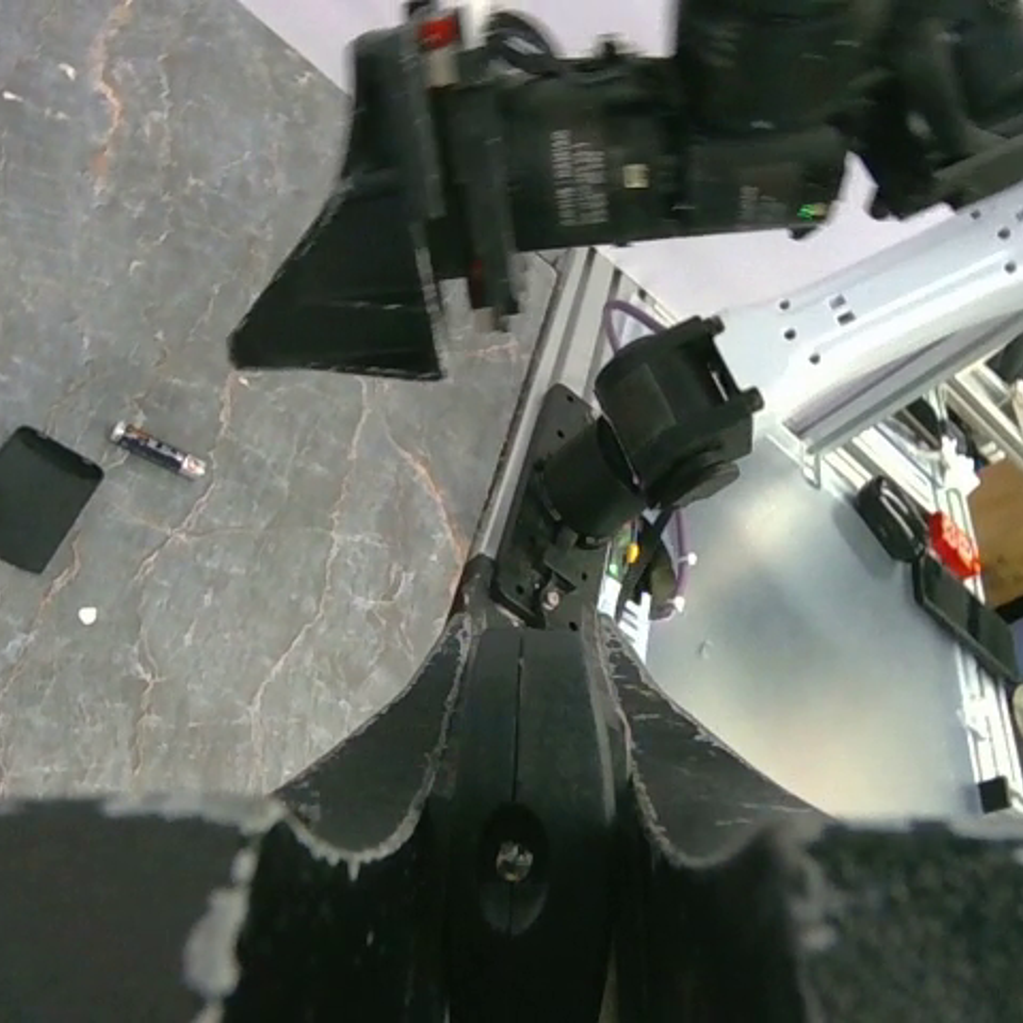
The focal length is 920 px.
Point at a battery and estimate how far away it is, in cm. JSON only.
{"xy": [139, 442], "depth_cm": 41.3}
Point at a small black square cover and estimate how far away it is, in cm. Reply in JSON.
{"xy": [15, 512], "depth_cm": 36.2}
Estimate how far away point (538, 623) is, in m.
0.52
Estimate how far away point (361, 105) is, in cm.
25.2
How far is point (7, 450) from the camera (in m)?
0.37
